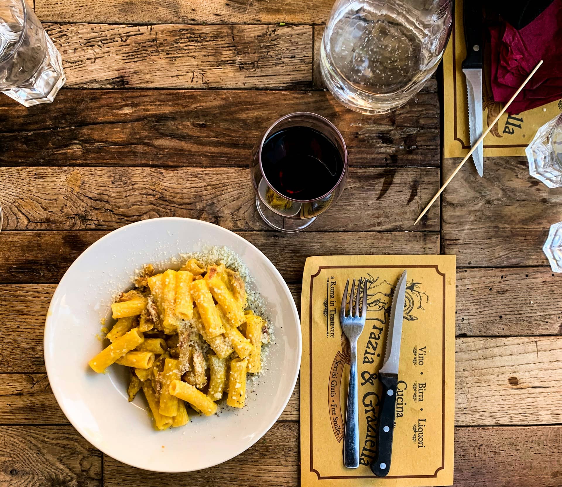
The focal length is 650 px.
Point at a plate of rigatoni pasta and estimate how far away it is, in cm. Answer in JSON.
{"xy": [172, 343], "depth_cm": 65.6}
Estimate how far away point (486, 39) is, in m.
0.707
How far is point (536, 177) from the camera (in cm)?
72.4
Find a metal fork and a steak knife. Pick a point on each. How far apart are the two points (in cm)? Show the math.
Metal fork: at (353, 334), depth ≈ 70.6 cm
Steak knife: at (389, 382), depth ≈ 70.3 cm
Offset across the image ≈ 6.4 cm
Depth offset = 70.6 - 70.3 = 0.3 cm
Total distance = sqrt(offset across the image^2 + depth offset^2) = sqrt(6.4^2 + 0.3^2) = 6.4 cm
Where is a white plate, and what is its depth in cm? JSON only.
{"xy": [109, 389], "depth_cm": 65.8}
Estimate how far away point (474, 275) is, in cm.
72.7
